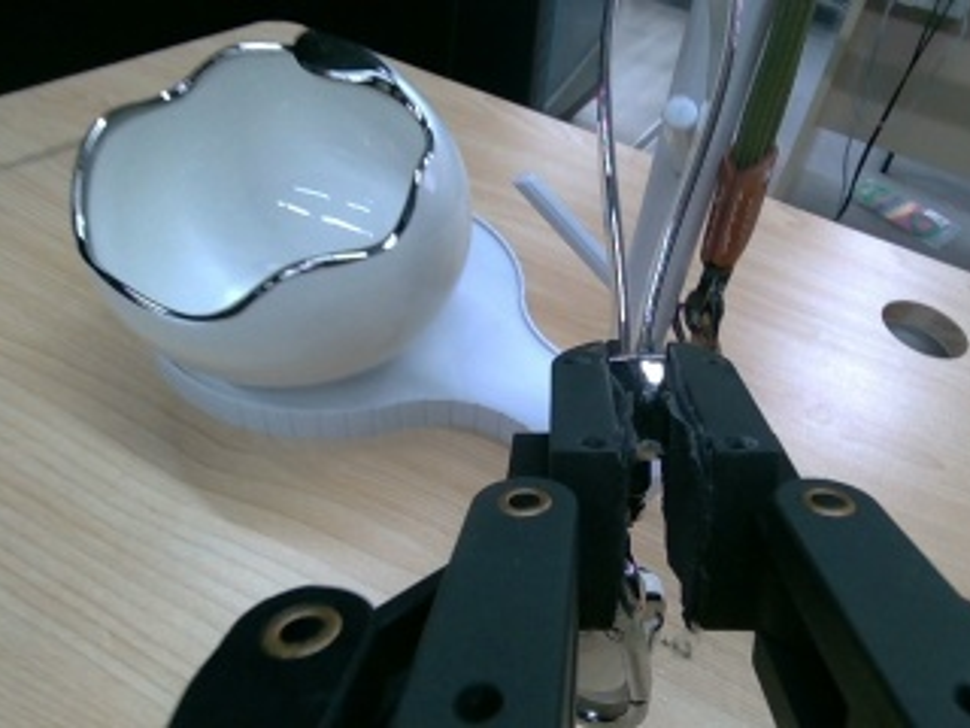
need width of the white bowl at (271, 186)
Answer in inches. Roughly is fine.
About 5 inches
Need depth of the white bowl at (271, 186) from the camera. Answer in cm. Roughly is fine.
About 28 centimetres
